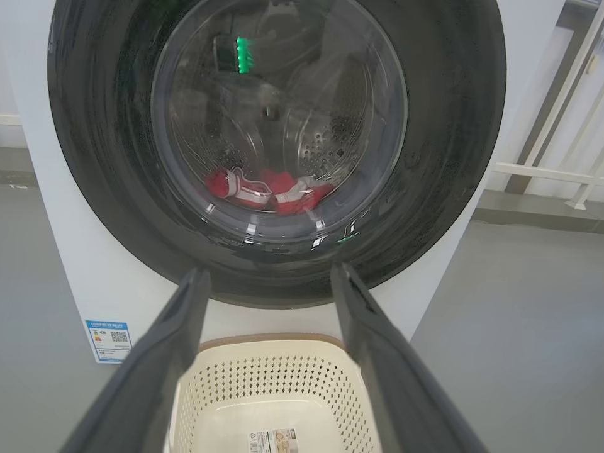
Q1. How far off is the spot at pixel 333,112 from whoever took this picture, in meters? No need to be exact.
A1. 0.40 meters from the camera.

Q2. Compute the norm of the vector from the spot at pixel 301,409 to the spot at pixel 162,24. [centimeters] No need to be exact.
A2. Roughly 58 centimeters.

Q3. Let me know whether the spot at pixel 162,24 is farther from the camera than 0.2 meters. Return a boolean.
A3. true

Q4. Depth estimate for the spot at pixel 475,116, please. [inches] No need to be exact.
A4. About 13 inches.

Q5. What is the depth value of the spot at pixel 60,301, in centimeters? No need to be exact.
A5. Estimated at 64 centimeters.

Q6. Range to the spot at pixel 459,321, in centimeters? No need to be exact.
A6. Depth: 79 centimeters.

